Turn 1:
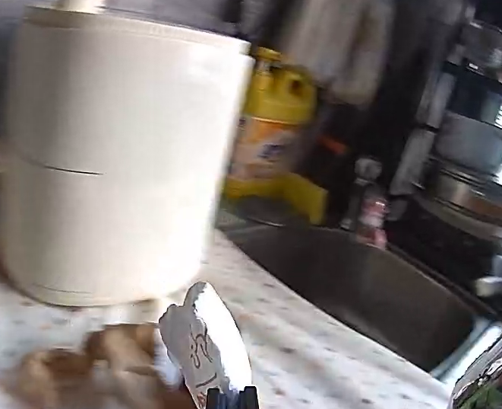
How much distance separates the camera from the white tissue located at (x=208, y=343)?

That's 127 millimeters.

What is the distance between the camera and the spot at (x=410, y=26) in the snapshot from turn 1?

804 millimeters or so.

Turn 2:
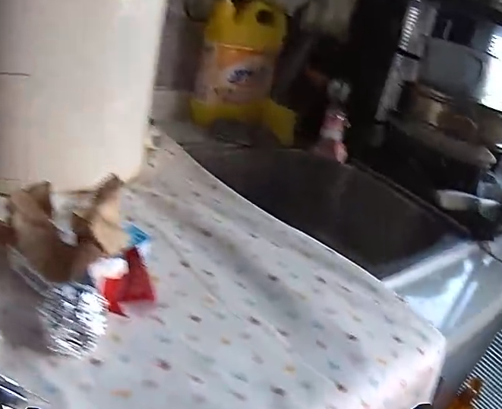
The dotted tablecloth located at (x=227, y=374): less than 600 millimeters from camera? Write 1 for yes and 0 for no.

1

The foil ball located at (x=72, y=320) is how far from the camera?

Approximately 272 millimeters.

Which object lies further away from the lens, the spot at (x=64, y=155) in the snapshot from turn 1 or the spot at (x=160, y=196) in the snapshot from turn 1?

the spot at (x=160, y=196) in the snapshot from turn 1

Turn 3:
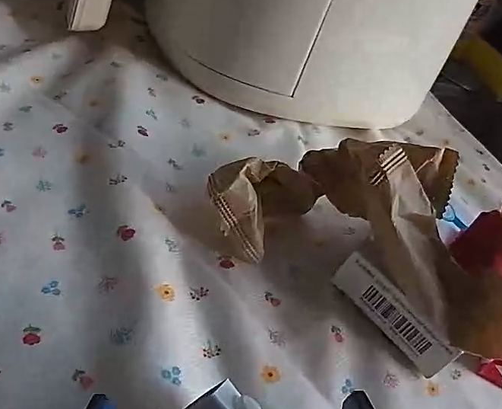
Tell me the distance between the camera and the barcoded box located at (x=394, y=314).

185 millimeters or so.

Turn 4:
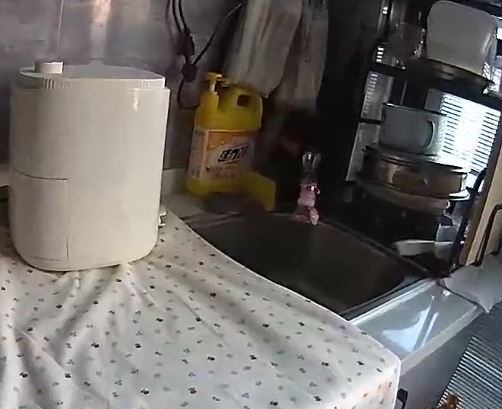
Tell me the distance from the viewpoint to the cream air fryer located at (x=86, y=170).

I'd estimate 541 millimeters.

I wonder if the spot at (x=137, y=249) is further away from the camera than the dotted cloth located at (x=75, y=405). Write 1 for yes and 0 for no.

1

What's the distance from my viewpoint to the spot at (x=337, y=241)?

Its depth is about 888 millimeters.

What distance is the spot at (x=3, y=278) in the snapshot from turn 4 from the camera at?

It's roughly 531 millimeters from the lens.

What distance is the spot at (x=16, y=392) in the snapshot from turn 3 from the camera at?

About 127 millimeters from the camera.

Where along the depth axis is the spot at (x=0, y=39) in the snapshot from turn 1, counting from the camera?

About 456 millimeters.

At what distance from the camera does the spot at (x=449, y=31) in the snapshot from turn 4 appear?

I'd say 741 millimeters.

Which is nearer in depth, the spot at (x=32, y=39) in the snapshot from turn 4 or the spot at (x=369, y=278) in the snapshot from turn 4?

The spot at (x=32, y=39) in the snapshot from turn 4 is nearer the lens.

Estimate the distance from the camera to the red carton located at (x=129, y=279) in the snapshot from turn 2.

346 millimeters, roughly.

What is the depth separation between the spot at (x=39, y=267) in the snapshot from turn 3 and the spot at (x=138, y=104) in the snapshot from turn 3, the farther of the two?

Close to 86 millimeters.

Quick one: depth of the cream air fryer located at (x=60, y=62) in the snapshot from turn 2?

398 millimeters from the camera.

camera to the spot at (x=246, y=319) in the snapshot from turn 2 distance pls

It's 356 millimeters away.

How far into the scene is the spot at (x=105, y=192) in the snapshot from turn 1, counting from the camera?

It's about 358 millimeters away.

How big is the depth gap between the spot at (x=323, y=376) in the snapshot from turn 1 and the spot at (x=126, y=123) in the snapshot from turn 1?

Around 54 millimeters, I think.

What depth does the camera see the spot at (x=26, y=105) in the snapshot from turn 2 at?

402 millimeters.

